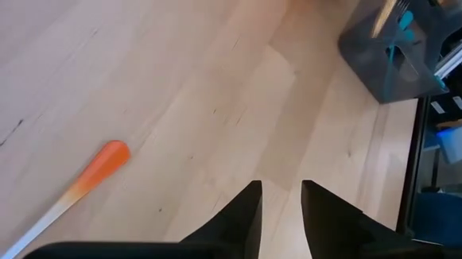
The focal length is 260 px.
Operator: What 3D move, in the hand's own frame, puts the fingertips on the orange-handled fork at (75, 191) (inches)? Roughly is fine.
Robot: 5 inches to the left / 1 inch down / 2 inches forward
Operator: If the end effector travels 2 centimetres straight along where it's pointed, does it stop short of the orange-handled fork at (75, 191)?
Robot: Yes
